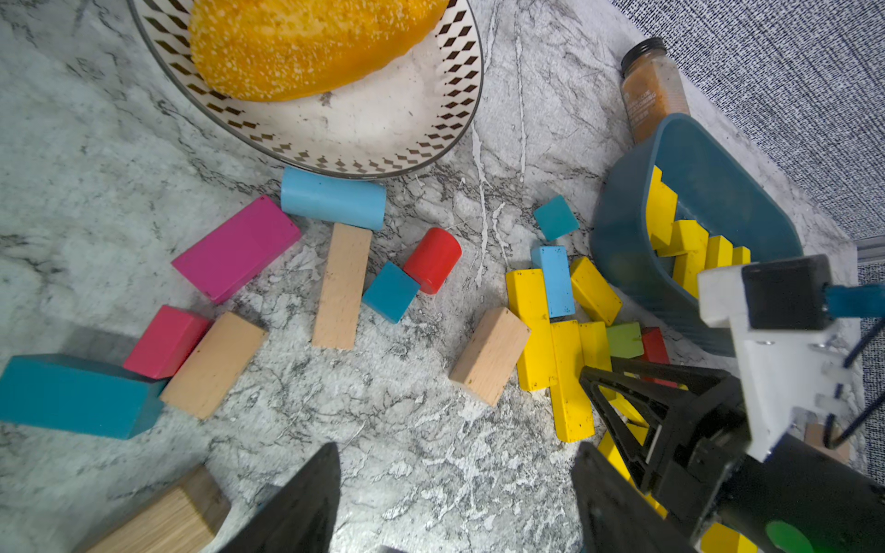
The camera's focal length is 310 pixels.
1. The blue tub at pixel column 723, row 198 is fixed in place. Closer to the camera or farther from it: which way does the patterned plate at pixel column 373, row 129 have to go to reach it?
Farther.
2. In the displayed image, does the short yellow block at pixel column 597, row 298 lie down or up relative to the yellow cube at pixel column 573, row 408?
Up.
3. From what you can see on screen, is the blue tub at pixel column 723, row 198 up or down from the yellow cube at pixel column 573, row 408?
Up.
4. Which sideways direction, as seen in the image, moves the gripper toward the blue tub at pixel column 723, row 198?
Right.
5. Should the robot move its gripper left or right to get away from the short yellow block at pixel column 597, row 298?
Left.
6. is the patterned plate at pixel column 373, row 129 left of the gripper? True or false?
True.
